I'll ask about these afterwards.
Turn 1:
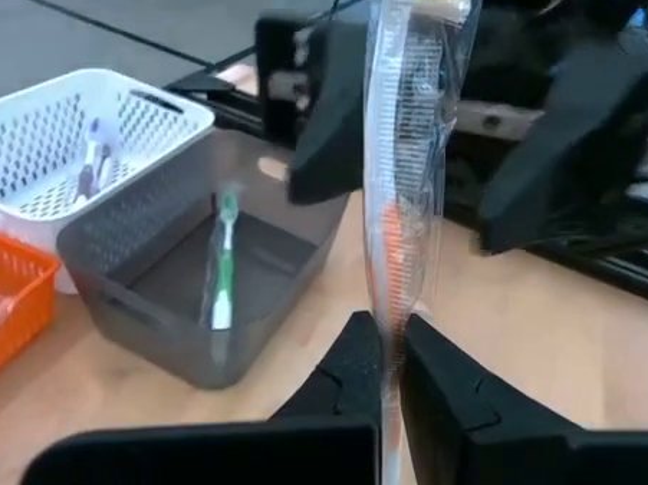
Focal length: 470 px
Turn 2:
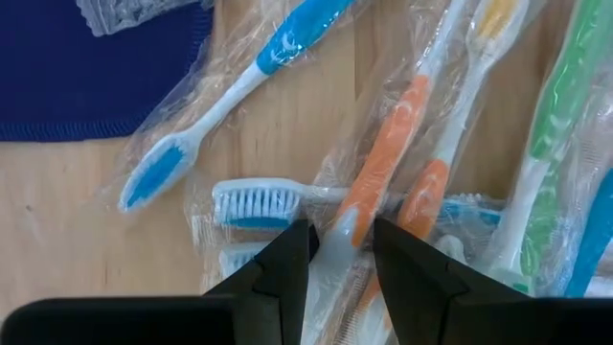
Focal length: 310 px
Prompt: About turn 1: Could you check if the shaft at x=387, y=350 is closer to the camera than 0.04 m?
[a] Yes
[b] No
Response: b

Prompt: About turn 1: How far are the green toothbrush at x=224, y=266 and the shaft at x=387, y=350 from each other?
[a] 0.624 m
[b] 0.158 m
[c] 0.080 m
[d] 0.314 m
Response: d

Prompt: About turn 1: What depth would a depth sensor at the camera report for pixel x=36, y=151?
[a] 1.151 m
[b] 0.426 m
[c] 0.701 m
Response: b

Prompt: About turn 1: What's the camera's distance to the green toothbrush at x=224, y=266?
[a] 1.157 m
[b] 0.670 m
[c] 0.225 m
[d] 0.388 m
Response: d

